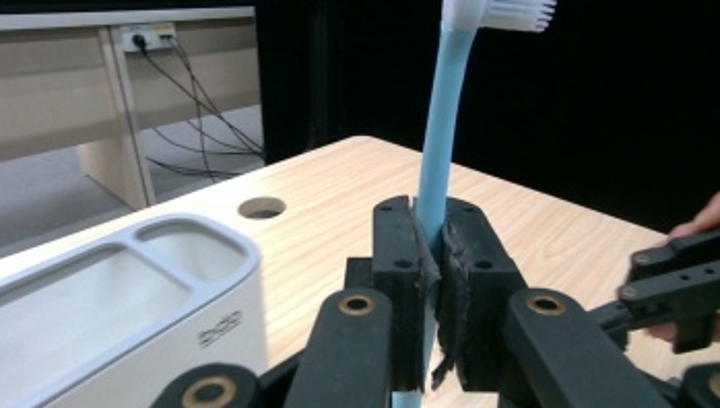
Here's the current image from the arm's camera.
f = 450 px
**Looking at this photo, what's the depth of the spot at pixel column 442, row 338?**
That's 0.09 metres.

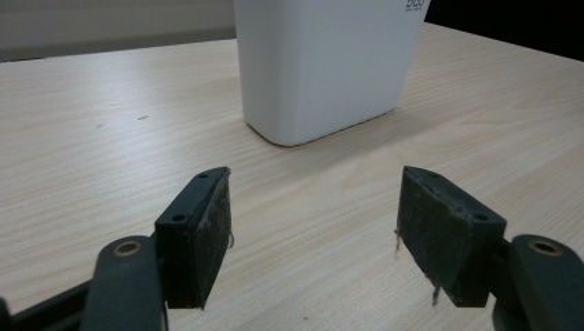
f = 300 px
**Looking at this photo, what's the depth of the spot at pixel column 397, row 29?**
That's 0.22 metres.

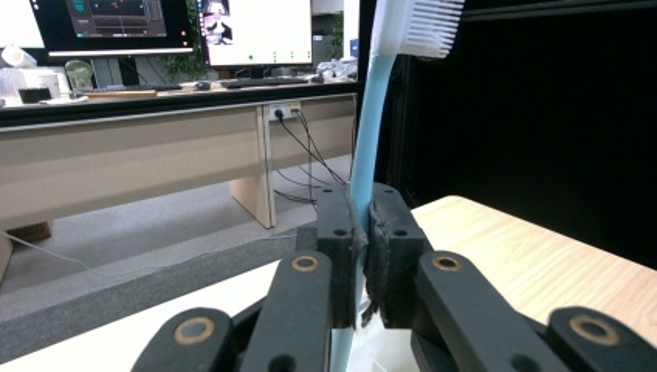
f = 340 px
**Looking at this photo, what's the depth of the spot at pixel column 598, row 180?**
That's 0.90 metres.

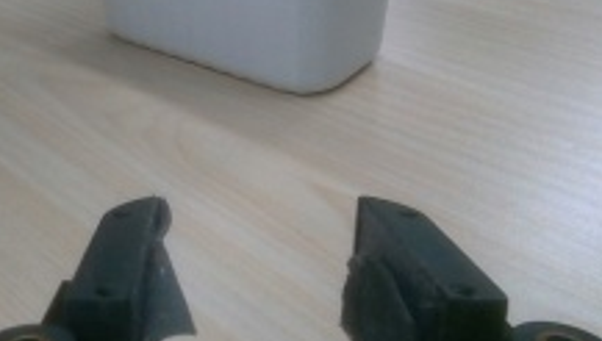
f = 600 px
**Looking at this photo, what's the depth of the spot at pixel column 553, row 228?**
That's 0.21 metres.

